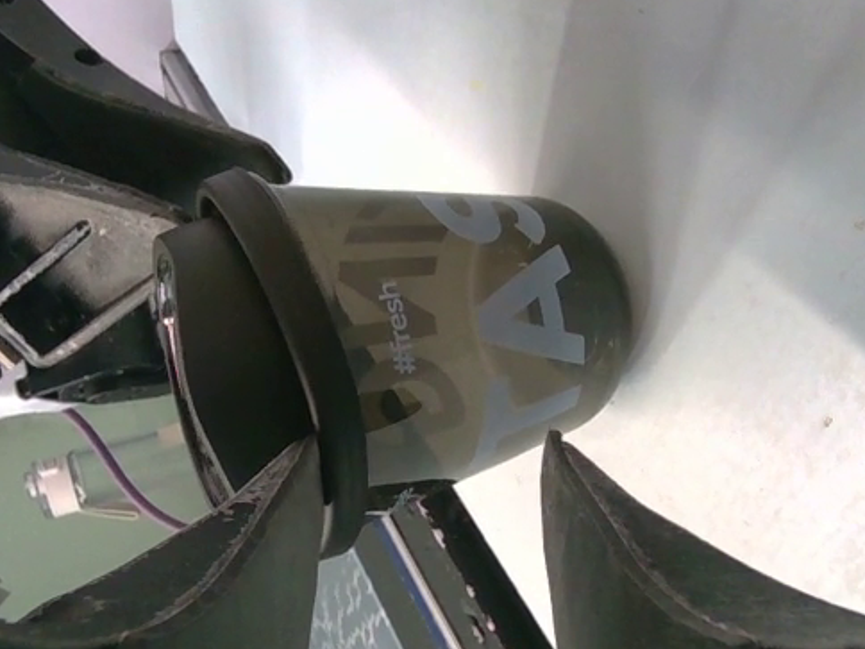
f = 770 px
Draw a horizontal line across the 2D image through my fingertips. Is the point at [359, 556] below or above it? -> below
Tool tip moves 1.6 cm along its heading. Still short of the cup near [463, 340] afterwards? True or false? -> true
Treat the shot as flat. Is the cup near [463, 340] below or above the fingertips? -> above
